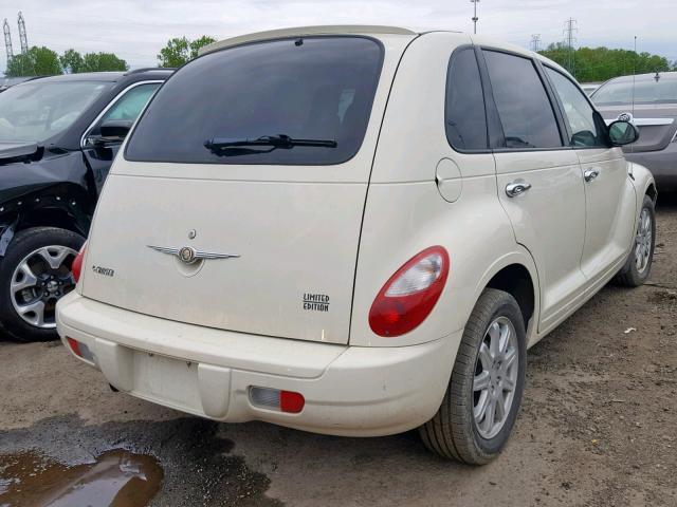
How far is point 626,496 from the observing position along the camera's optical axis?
2617mm

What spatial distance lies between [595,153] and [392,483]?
7.72ft

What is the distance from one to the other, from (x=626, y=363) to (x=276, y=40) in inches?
103

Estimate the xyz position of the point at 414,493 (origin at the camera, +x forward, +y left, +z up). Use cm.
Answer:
(270, -30, -96)

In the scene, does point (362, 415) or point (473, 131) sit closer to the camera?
point (362, 415)

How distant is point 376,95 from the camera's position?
2.54m

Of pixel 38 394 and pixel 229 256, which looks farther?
pixel 38 394

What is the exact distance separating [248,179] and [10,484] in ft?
5.49

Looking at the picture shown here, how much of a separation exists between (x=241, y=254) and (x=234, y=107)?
0.71 metres

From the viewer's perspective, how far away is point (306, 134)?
8.46ft

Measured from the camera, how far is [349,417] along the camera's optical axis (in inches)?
91.1

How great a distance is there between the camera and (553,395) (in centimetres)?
347

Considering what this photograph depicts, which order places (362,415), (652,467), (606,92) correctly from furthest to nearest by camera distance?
(606,92) → (652,467) → (362,415)

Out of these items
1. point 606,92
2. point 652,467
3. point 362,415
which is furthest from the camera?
point 606,92

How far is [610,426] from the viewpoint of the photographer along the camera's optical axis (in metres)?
3.14

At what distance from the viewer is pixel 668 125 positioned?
743cm

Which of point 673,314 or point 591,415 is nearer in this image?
point 591,415

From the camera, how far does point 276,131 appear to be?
8.69 ft

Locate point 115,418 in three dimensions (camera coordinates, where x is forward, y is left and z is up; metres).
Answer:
(3.42, 1.12, -0.83)

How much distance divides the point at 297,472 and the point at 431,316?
1.03 meters

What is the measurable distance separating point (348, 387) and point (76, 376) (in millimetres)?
2301

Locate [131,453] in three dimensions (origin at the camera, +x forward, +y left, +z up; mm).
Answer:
(3086, 940, -911)

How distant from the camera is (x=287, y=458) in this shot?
2.99 metres
